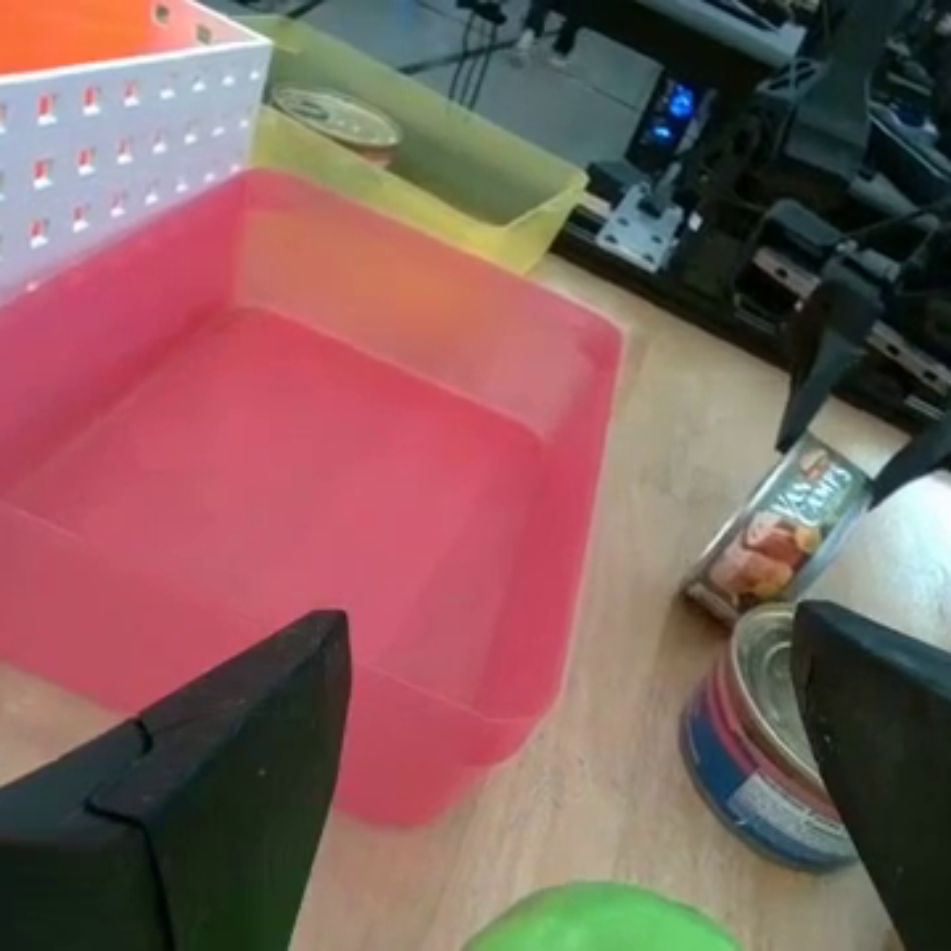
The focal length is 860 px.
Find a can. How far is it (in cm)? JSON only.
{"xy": [748, 754], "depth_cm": 27.1}
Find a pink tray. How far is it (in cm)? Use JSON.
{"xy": [265, 426], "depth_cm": 35.9}
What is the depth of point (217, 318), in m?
0.41
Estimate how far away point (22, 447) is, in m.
0.29
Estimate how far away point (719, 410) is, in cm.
53.2
